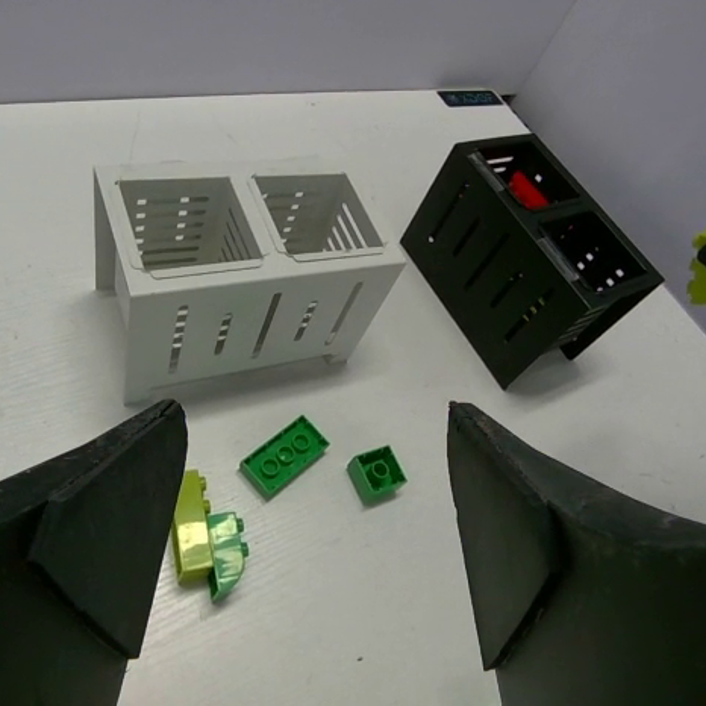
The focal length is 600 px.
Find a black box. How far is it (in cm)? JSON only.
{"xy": [523, 258], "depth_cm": 49.1}
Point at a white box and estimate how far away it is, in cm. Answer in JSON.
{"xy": [237, 265], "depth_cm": 36.6}
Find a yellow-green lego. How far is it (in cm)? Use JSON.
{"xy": [190, 527], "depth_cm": 37.0}
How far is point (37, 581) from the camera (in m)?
0.077
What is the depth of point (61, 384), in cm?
42.6
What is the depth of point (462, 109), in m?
0.811
